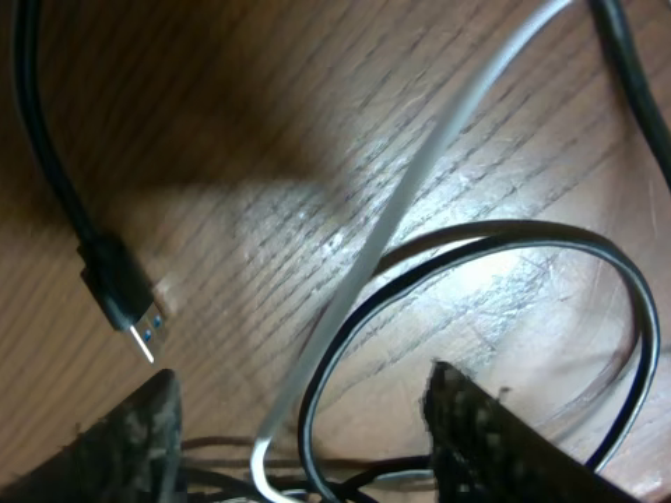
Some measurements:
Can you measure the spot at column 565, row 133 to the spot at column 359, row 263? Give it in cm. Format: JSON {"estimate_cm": 6.2}
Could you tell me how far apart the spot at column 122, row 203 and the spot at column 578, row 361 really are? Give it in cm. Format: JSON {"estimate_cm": 15.2}
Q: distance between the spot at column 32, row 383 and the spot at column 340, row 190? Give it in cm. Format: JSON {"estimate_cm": 11.3}
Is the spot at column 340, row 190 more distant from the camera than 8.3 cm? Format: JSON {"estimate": true}
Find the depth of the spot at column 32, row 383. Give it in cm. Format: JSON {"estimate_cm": 13.4}
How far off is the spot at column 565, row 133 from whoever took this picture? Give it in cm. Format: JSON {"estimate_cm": 11.9}
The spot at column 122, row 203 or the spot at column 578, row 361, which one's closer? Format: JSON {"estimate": "spot at column 122, row 203"}
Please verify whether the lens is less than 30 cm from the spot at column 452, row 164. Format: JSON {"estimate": true}
